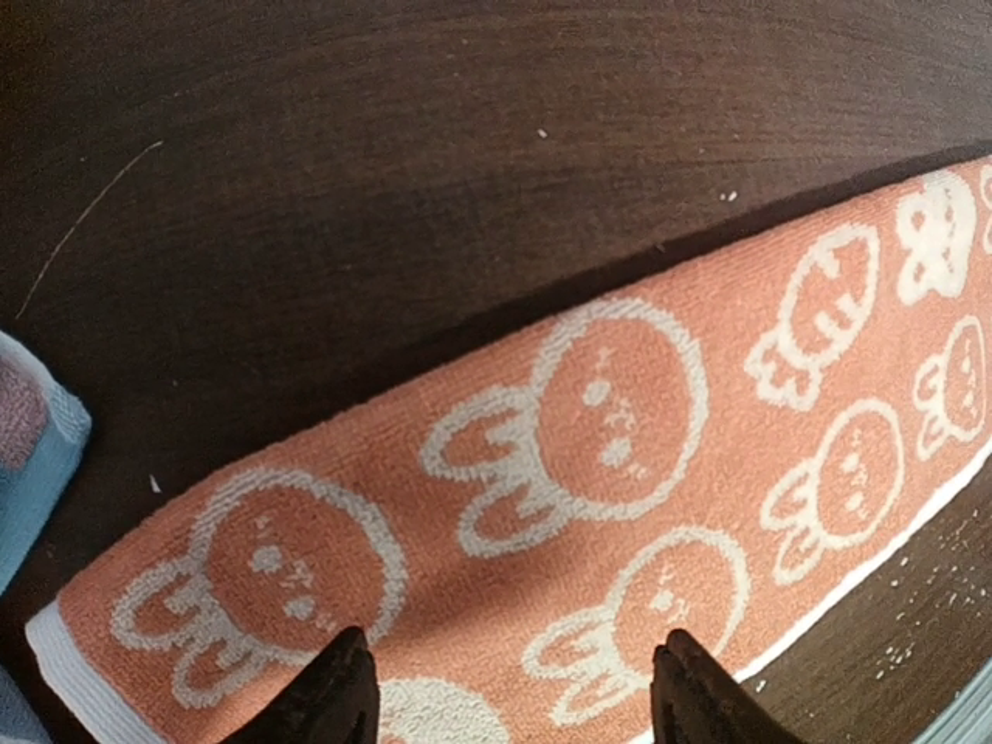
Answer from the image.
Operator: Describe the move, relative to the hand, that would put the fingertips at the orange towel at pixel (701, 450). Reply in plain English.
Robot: The fingertips will meet the orange towel at pixel (701, 450) after a gripper-frame move of 4.6 cm to the right, 2.2 cm up and 4.2 cm forward.
